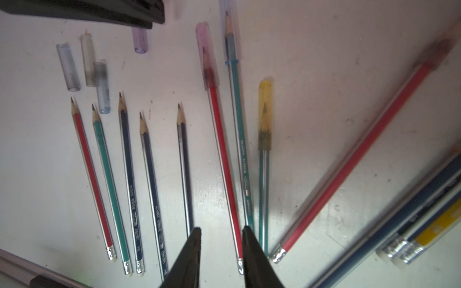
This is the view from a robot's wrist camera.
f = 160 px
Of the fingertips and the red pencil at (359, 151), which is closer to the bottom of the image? The fingertips are closer to the bottom edge than the red pencil at (359, 151).
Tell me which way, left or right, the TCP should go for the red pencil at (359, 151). Right, no doubt.
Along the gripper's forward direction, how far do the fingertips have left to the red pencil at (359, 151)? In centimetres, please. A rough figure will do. Approx. 3 centimetres.
